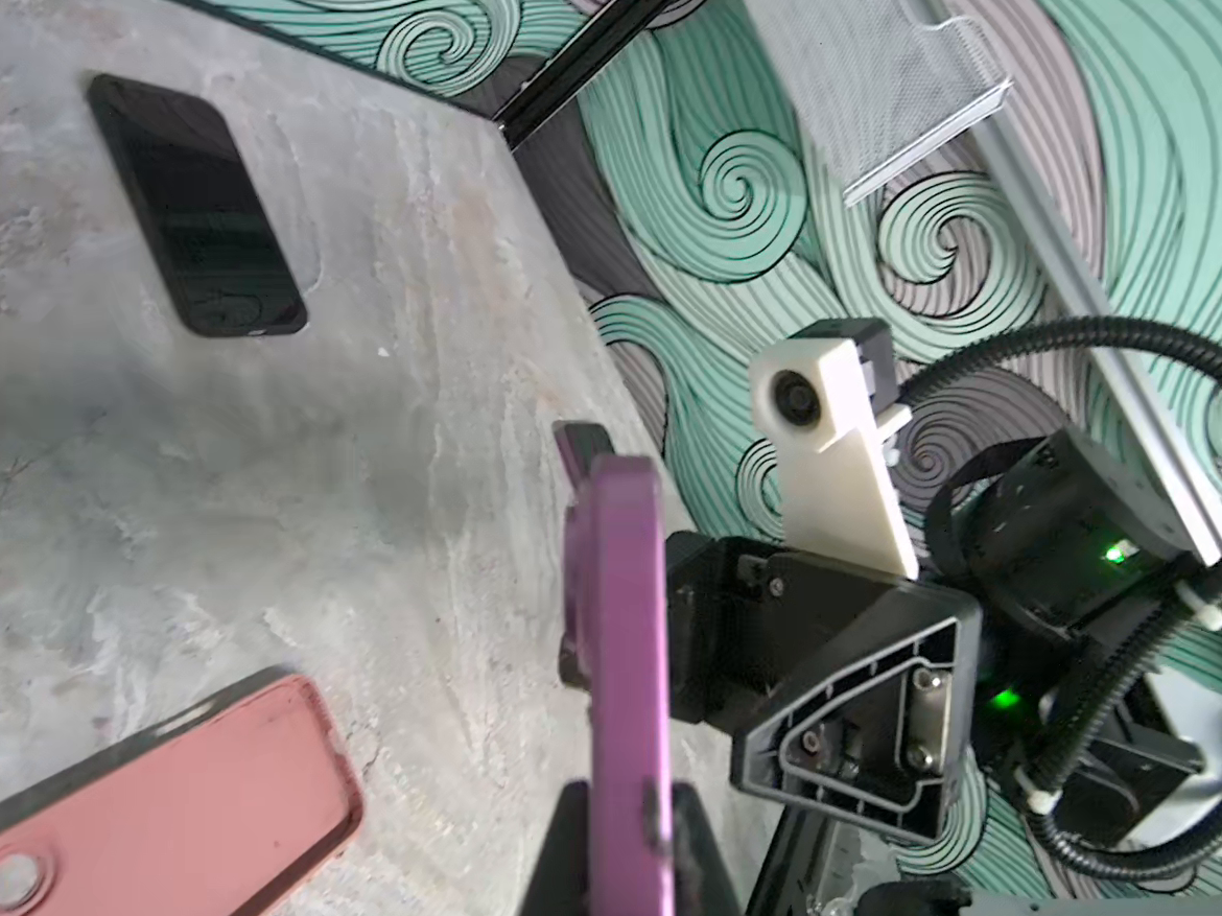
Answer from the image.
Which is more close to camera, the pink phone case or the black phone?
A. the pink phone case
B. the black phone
A

